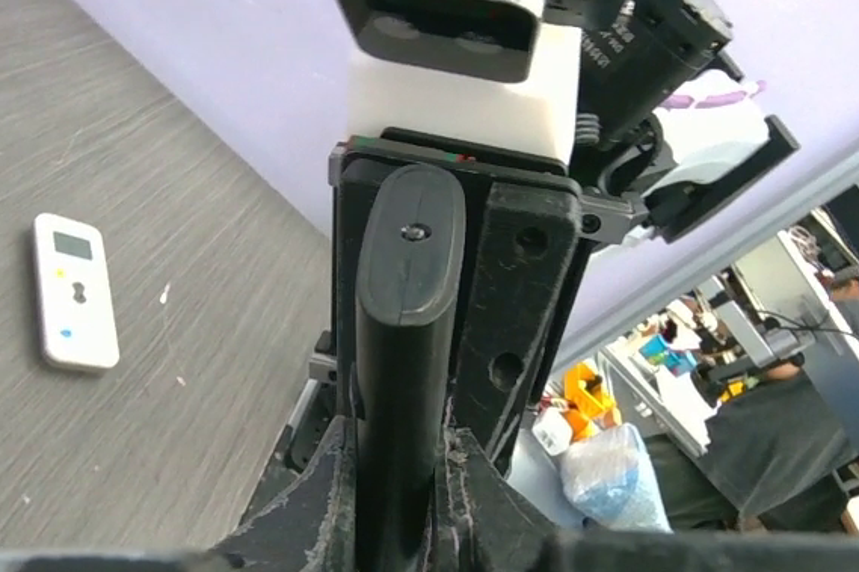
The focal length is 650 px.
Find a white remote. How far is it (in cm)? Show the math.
Position in the image: (74, 298)
Edges: (40, 295), (109, 288)
Size in pixels = √((109 − 40)² + (295 − 288)²) = 69 px
Real size ≈ 4.9 cm
Distance = focal length × real size ÷ size in pixels = 650 × 4.9 ÷ 69 = 46.2 cm
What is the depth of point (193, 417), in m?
0.518
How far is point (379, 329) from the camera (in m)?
0.095
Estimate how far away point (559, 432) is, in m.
0.942
